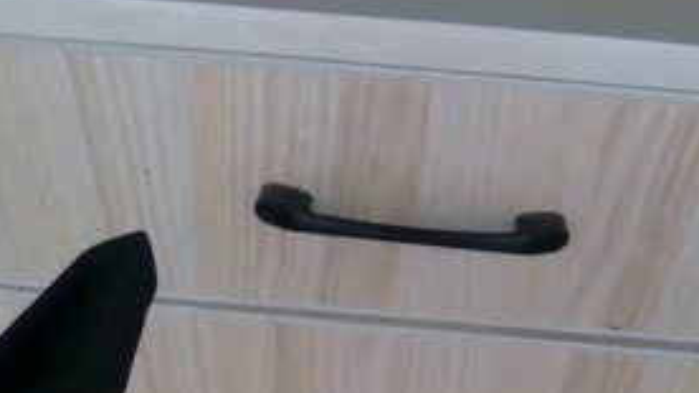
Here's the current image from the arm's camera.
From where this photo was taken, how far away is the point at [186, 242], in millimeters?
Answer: 367
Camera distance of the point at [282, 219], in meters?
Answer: 0.336
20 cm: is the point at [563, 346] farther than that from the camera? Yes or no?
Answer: yes
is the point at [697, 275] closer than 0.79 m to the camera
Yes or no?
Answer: yes
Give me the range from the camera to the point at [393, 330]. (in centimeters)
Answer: 38.3
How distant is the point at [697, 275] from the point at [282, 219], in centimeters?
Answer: 17.6
